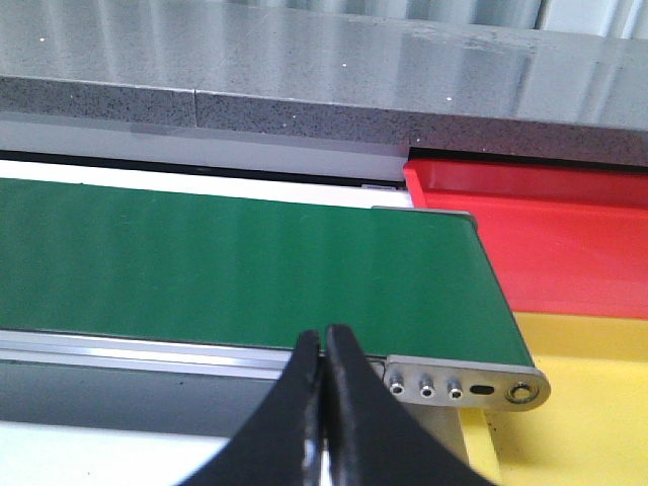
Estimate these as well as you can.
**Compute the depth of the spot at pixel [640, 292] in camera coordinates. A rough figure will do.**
Close to 0.41 m.

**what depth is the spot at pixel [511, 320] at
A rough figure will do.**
I'd say 0.27 m.

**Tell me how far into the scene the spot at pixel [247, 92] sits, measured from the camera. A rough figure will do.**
Around 0.50 m.

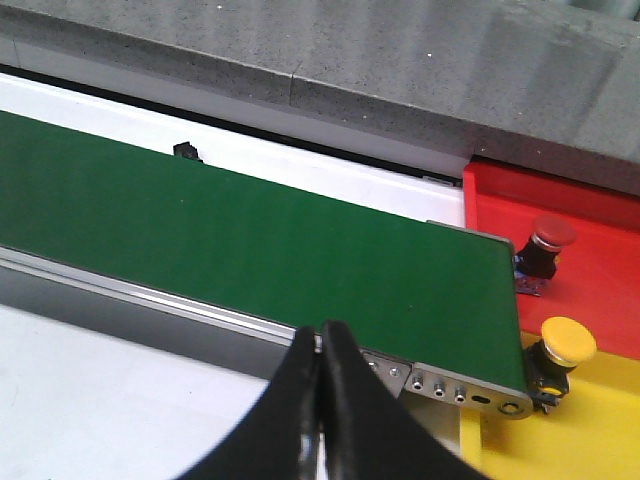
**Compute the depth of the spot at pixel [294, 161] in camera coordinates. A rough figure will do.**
Close to 0.60 m.

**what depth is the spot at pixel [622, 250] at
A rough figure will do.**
I'd say 0.56 m.

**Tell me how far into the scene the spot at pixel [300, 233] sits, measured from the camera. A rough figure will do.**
Around 0.40 m.

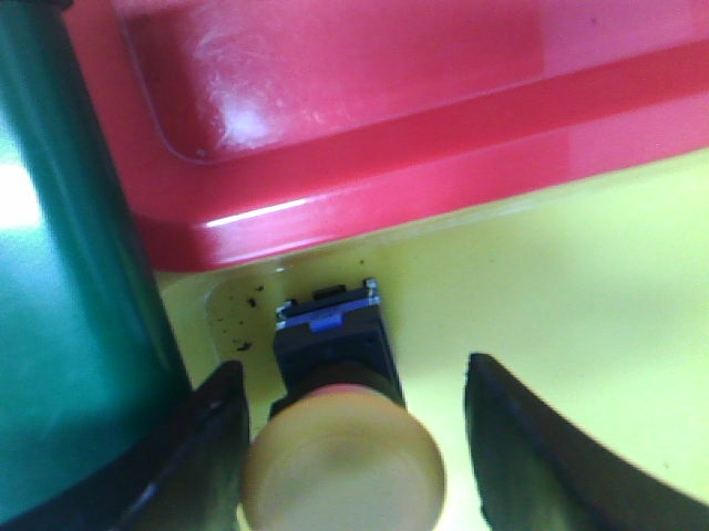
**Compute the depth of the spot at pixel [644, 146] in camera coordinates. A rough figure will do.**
Close to 0.13 m.

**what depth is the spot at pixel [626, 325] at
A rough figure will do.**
I'd say 0.18 m.

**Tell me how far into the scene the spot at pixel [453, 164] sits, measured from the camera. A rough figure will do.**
Around 0.13 m.

